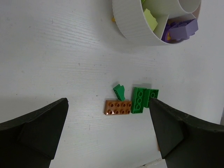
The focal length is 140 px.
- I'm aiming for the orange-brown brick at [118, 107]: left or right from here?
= right
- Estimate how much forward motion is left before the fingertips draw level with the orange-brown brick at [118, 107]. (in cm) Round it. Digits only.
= 7
